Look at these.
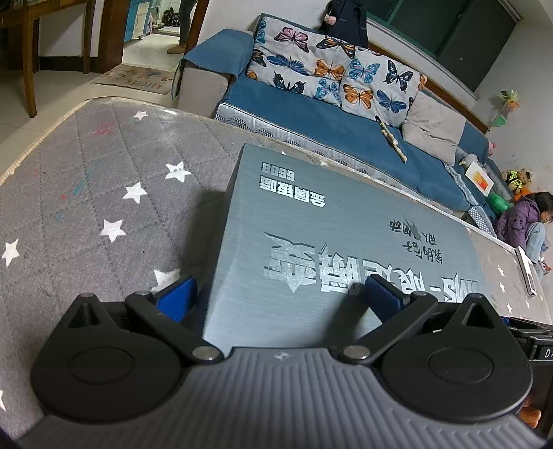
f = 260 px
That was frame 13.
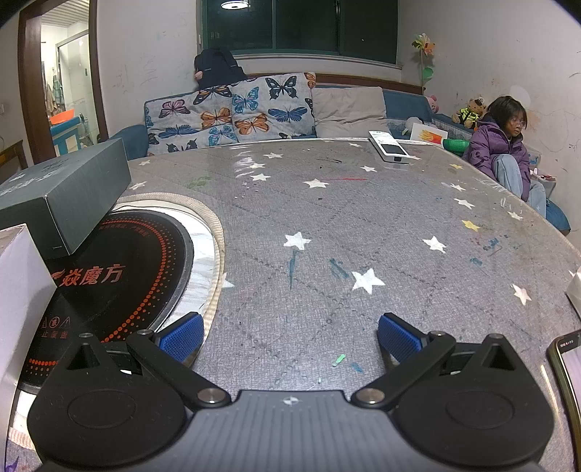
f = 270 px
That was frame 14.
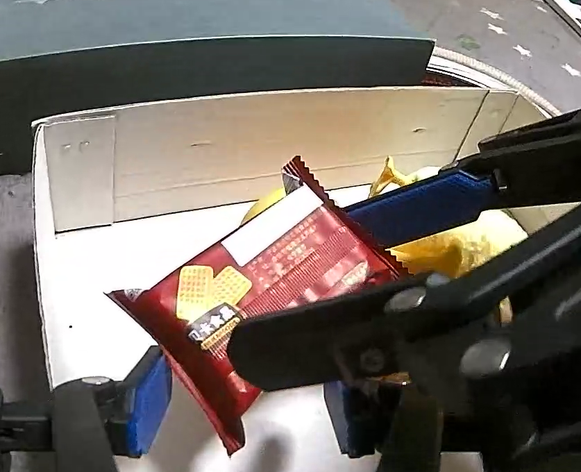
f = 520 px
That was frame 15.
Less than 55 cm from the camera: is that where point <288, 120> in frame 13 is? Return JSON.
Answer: {"result": false}
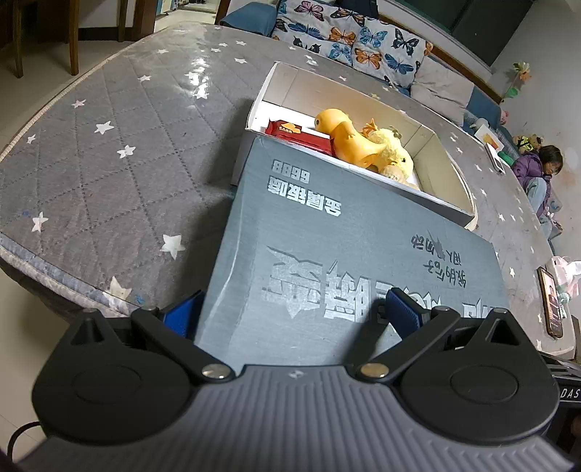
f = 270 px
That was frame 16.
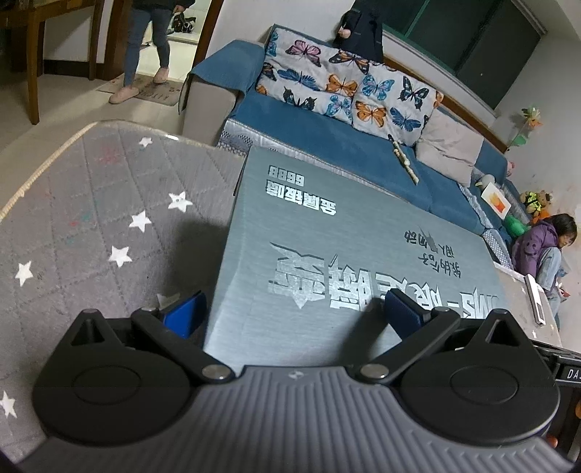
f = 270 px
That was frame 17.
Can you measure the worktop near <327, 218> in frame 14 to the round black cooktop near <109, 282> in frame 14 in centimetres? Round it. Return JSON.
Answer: {"result_cm": 20}
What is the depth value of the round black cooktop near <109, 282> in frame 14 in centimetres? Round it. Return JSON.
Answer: {"result_cm": 19}
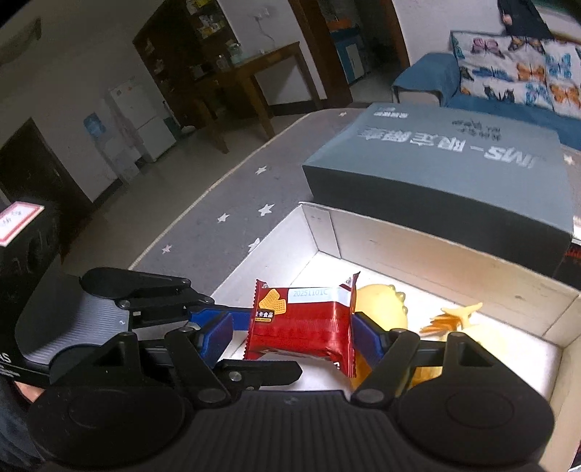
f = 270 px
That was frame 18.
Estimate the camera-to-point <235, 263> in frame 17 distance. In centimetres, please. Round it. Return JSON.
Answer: {"result_cm": 13}
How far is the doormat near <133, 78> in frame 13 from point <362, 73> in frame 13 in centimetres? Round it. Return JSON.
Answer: {"result_cm": 164}
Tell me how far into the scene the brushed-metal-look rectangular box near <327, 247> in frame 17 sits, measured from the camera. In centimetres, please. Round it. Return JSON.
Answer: {"result_cm": 16}
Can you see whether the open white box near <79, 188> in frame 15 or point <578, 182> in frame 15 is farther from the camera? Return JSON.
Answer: {"result": "open white box near <79, 188> in frame 15"}
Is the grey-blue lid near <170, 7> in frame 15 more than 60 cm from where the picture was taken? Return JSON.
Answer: {"result": false}
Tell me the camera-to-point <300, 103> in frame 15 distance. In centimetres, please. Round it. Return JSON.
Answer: {"result_cm": 23}
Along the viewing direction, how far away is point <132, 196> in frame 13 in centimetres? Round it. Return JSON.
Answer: {"result_cm": 21}
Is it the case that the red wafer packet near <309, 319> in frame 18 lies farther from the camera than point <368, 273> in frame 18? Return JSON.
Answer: {"result": false}
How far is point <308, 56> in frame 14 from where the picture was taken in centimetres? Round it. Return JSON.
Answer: {"result_cm": 207}
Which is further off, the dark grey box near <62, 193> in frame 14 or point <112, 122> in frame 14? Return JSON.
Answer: {"result": "point <112, 122> in frame 14"}
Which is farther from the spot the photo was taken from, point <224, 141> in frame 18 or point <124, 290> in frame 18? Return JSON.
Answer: {"result": "point <224, 141> in frame 18"}
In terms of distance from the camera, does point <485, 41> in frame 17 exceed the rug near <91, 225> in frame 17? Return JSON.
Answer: {"result": true}
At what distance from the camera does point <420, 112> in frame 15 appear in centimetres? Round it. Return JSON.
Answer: {"result_cm": 27}
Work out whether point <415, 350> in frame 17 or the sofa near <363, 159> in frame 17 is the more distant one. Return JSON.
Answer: {"result": "sofa near <363, 159> in frame 17"}
